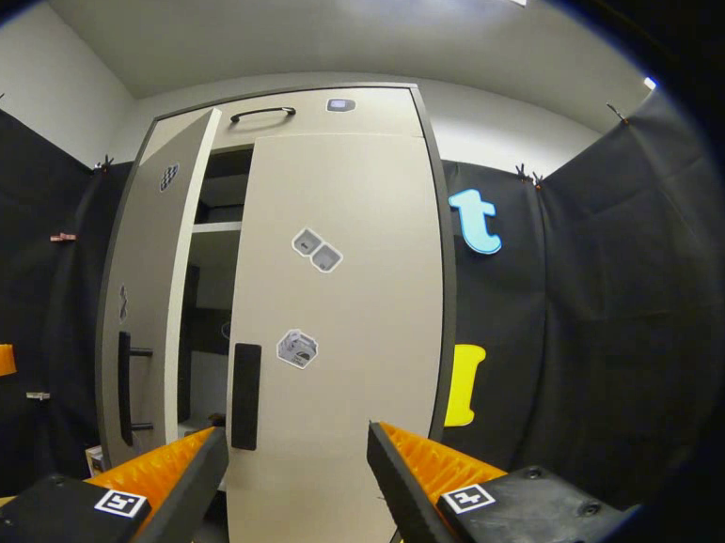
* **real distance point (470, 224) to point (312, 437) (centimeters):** 95
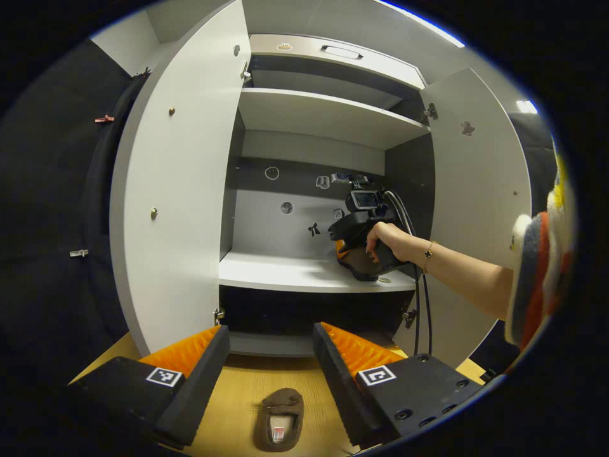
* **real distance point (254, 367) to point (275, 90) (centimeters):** 78
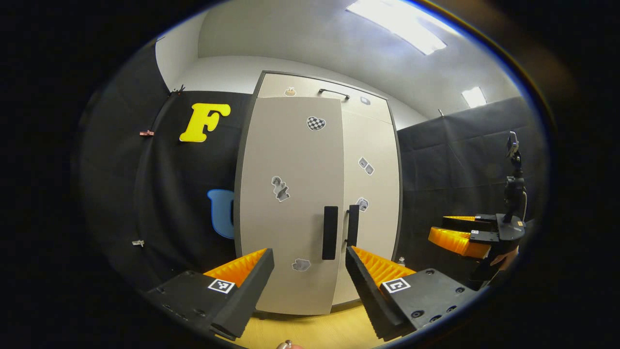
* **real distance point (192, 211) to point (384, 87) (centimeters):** 286
